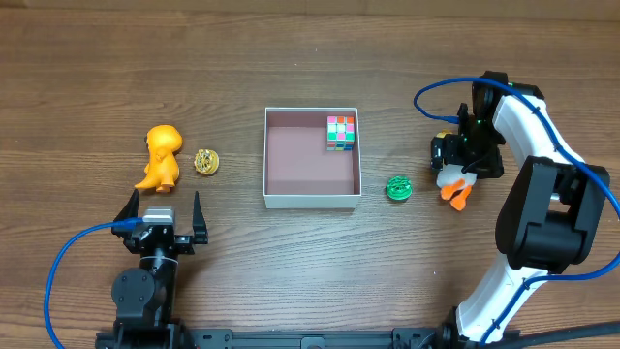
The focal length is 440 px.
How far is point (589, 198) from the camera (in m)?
0.507
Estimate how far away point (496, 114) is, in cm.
67.7
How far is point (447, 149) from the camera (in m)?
0.845
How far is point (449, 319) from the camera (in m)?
0.743
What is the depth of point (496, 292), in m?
0.601
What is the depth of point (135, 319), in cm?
57.5
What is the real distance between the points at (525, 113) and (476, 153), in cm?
18.8
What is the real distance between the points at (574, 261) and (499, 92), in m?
0.271
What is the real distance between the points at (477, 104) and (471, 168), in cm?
16.1
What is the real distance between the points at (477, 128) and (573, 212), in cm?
25.4
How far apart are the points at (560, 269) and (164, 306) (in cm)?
54.0
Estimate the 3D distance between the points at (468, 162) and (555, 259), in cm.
32.7
